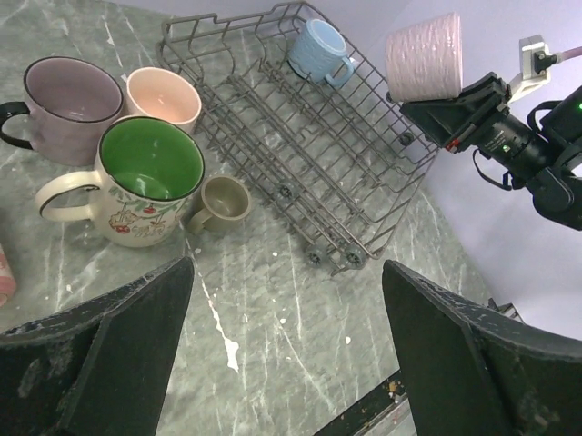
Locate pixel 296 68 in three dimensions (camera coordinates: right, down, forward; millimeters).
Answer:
(13, -319, 746)

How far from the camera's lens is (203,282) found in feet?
1.42

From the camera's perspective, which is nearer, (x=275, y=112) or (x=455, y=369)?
(x=455, y=369)

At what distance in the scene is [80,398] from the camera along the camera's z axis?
2.83 inches

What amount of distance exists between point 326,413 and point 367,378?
0.286 feet

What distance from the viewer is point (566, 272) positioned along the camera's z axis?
693mm

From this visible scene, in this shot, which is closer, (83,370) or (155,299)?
(83,370)

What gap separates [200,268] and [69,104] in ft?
0.81

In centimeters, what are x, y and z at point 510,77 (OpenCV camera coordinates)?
(44.4, -28.8, 70.9)

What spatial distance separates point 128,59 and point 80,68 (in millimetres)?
168

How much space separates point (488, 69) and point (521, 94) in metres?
0.38

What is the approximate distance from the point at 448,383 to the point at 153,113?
463 mm

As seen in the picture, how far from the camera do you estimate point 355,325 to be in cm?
52.2

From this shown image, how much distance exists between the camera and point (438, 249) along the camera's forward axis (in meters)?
0.73

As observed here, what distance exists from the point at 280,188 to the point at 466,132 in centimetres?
26.1

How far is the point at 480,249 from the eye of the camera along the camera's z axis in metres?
0.81

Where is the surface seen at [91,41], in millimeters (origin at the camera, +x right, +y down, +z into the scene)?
(-290, -262, 515)

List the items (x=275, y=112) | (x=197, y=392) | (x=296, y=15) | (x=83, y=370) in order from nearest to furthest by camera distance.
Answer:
(x=83, y=370) → (x=197, y=392) → (x=275, y=112) → (x=296, y=15)

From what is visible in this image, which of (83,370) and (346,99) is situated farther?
(346,99)

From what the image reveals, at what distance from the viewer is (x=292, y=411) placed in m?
0.41

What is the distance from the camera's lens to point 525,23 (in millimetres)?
676

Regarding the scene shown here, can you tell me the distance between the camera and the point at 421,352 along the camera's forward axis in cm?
10.9

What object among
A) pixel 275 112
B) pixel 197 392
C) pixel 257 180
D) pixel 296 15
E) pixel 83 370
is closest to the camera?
pixel 83 370
